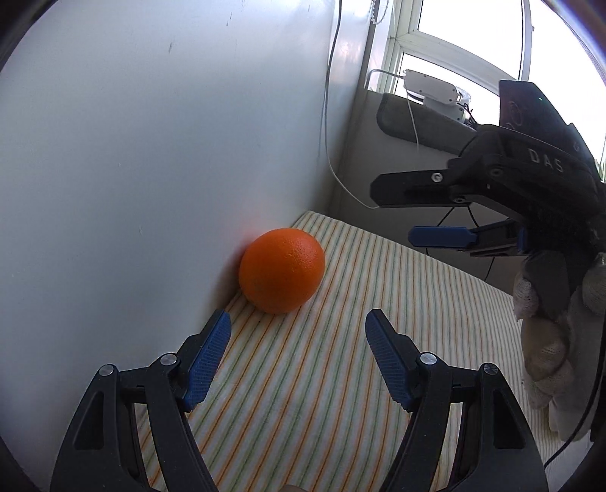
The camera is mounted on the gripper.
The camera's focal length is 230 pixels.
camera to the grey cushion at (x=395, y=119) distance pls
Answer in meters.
0.35 meters
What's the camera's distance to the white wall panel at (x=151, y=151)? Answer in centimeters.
8 centimeters
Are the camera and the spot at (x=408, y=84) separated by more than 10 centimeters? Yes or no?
yes
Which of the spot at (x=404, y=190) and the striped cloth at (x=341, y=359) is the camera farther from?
the striped cloth at (x=341, y=359)
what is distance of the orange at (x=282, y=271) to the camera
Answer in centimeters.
16 centimeters
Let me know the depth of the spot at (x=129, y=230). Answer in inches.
3 inches
